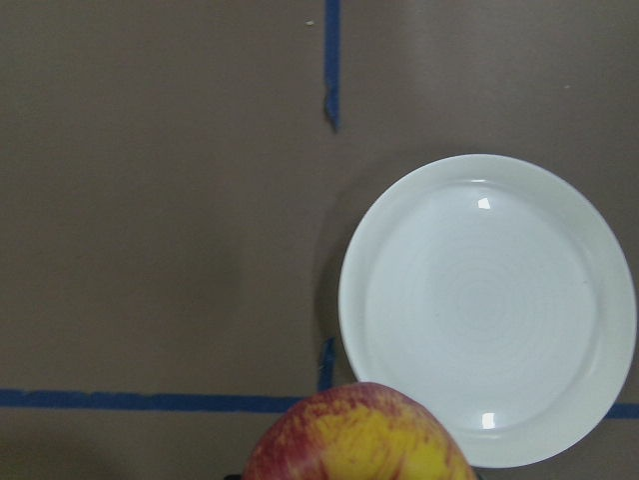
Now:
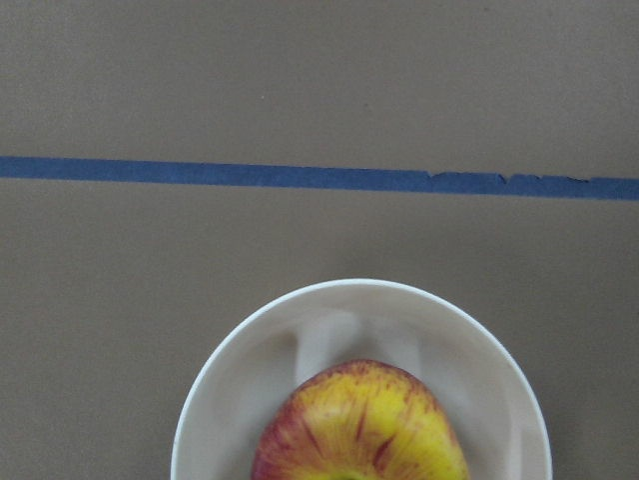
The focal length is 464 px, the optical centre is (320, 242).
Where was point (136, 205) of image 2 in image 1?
out of view
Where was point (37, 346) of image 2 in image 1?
out of view
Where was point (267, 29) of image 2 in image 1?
out of view
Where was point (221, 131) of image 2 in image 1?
out of view
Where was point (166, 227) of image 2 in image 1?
out of view
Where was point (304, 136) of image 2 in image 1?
out of view
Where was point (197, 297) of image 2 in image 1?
out of view
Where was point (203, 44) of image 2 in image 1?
out of view
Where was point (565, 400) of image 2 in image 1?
out of view
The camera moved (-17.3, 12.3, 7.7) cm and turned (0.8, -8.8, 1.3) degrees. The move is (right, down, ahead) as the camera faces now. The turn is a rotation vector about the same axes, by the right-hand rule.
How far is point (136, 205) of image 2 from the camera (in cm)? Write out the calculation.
In image 1: out of view, so can't triangulate
Depth by eye ≈ 20.3 cm
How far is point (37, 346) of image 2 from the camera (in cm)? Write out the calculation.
In image 1: out of view, so can't triangulate
Depth by eye ≈ 19.7 cm
